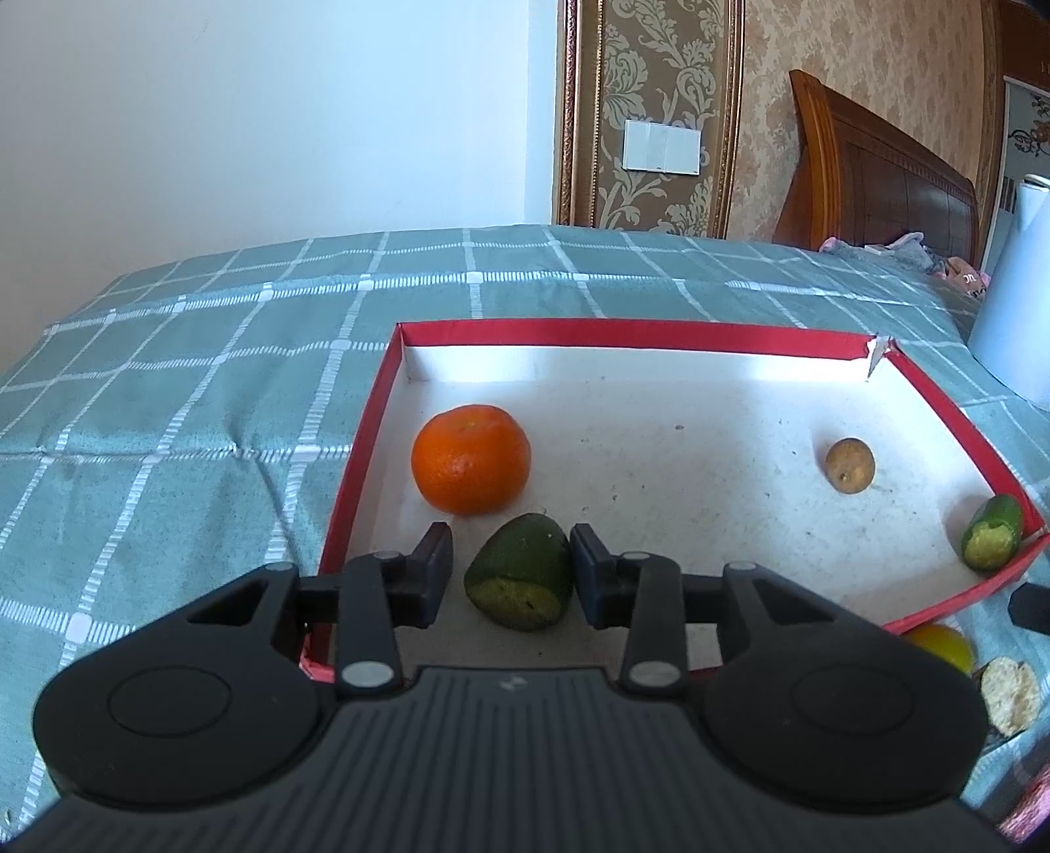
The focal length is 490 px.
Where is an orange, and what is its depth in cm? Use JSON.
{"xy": [471, 458], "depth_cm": 16.7}
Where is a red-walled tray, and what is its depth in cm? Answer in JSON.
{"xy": [630, 334], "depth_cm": 25.8}
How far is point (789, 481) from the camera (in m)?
0.201
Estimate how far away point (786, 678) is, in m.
0.053
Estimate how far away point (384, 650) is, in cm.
6.7
